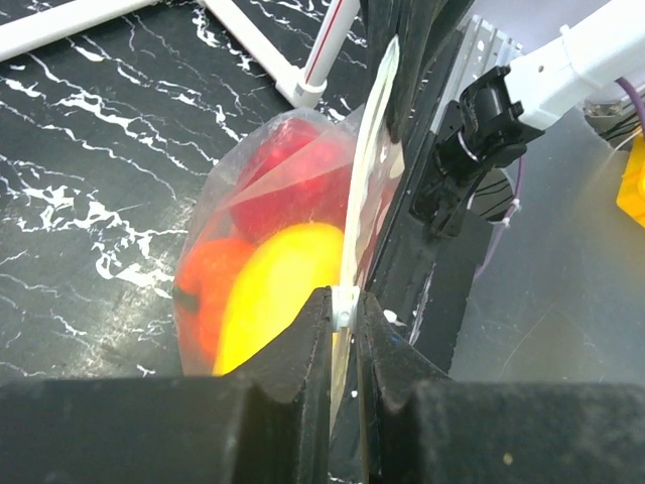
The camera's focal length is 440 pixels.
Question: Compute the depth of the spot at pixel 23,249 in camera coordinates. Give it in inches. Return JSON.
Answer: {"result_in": 15.1}

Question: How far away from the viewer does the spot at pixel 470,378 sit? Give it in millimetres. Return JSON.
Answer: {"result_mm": 475}

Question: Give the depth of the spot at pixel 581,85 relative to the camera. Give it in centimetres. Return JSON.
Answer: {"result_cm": 38.0}

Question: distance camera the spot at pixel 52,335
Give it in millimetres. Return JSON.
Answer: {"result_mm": 369}

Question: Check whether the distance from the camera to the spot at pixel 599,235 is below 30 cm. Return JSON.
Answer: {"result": false}

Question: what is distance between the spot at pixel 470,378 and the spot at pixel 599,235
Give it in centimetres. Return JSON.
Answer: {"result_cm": 33.0}

